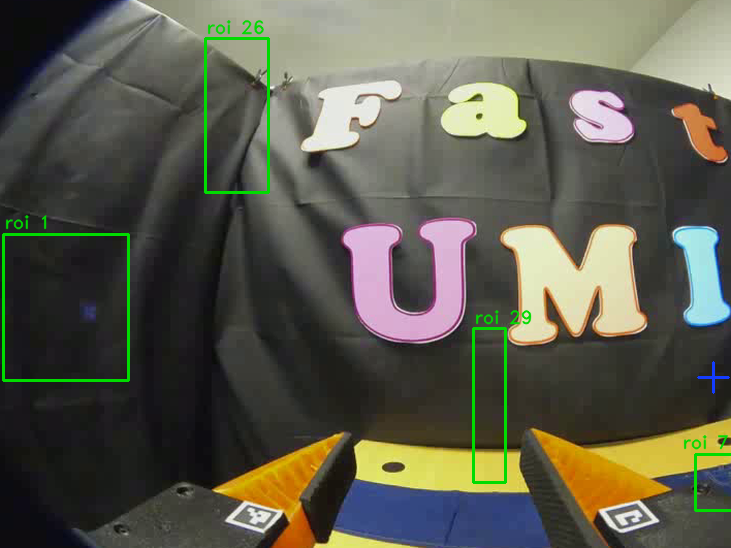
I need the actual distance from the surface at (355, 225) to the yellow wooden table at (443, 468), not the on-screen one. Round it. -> Approximately 0.79 m.
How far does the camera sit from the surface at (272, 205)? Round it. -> 1.07 m.
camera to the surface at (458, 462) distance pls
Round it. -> Estimated at 0.69 m.
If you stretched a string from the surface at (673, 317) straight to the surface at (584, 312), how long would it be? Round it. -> Roughly 0.30 m in a straight line.
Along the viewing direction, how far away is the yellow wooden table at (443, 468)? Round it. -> Roughly 0.67 m.
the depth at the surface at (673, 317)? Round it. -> I'd estimate 0.61 m.
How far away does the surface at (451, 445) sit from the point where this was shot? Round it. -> Looks like 0.80 m.
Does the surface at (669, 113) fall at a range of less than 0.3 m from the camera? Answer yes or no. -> no
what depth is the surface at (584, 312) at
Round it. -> About 0.71 m.
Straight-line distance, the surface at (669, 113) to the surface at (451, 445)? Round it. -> Somewhere around 1.54 m.
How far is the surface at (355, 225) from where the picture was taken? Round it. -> The surface at (355, 225) sits about 0.97 m away.
